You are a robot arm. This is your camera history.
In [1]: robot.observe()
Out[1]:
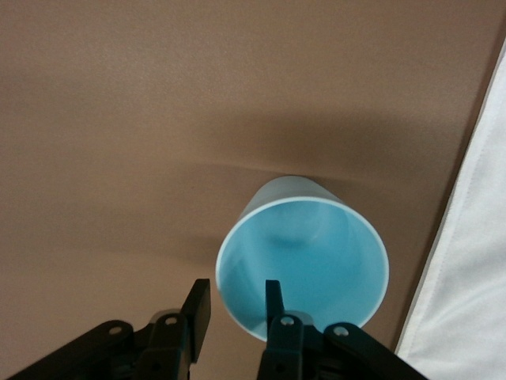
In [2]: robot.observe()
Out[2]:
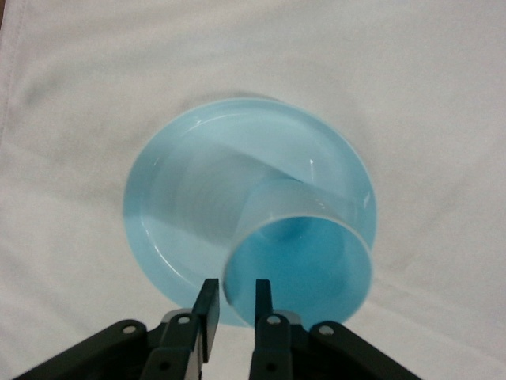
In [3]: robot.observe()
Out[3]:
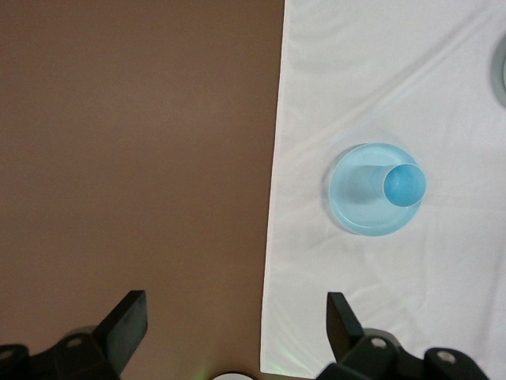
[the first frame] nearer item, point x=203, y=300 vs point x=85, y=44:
point x=203, y=300
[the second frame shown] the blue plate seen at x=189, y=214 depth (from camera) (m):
0.23
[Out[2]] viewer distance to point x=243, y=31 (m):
0.19
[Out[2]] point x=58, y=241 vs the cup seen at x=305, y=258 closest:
cup seen at x=305, y=258
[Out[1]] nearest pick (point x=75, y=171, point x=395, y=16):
point x=395, y=16
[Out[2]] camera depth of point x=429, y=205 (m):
0.23
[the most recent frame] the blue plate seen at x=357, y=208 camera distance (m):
0.61
